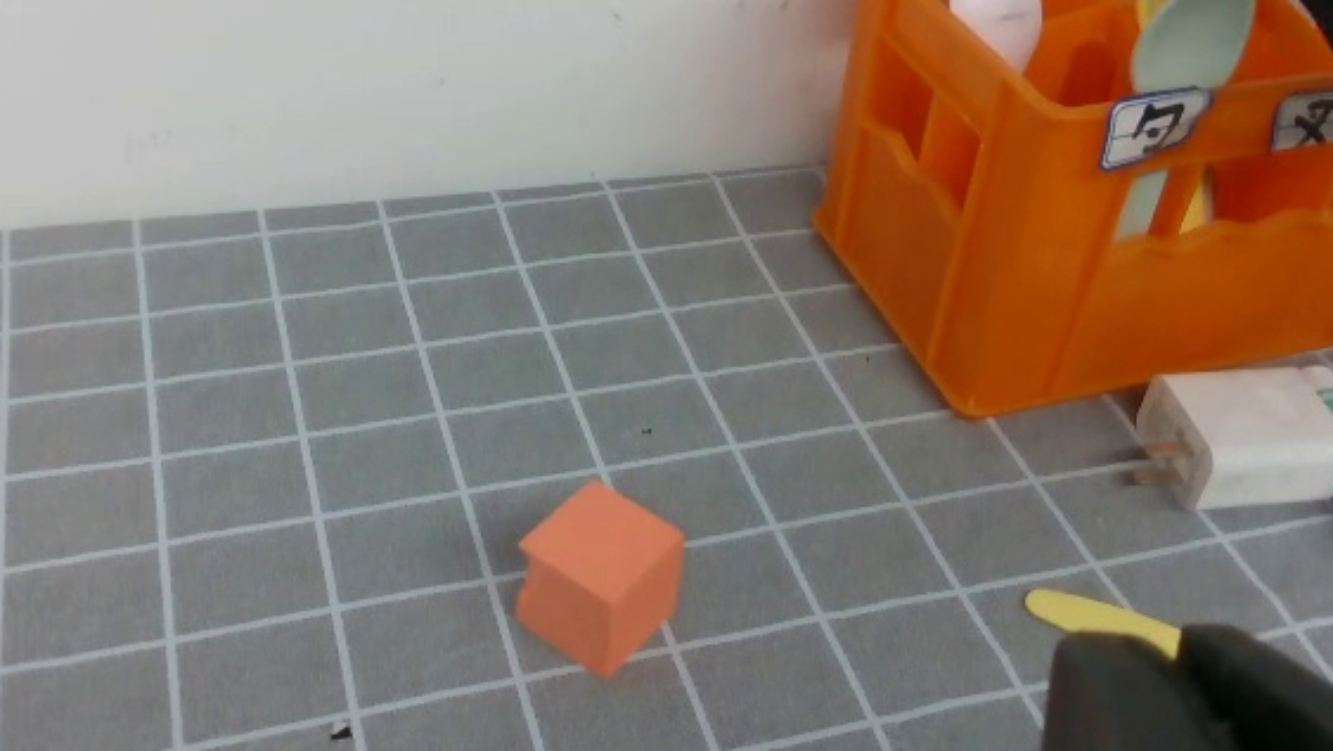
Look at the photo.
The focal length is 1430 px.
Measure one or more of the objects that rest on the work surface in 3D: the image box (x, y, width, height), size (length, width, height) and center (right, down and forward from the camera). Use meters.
- orange cube: [516, 481, 168, 197]; [0.040, 0.039, 0.038]; [-0.021, 0.068, 0.452] m

